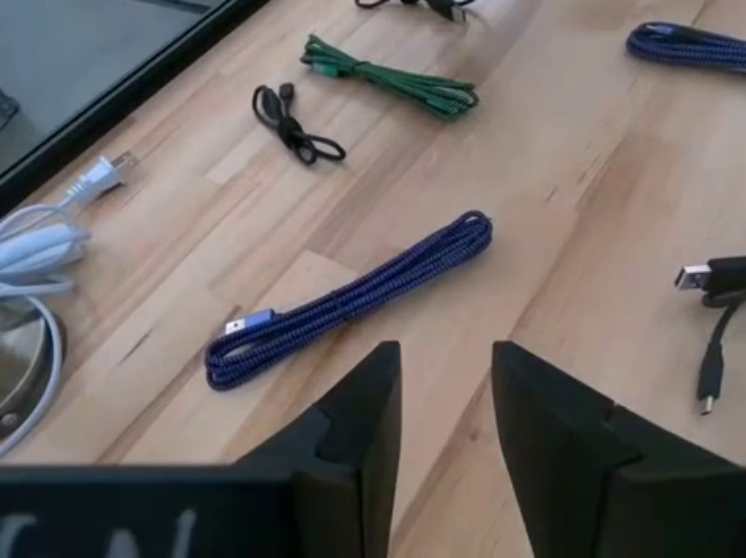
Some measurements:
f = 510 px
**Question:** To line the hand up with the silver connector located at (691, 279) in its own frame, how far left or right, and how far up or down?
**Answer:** 125 mm to the right and 27 mm down

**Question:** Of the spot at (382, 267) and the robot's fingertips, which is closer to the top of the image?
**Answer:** The spot at (382, 267)

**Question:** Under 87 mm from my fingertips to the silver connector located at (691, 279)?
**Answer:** No

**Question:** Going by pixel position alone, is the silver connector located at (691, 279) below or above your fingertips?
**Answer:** Above

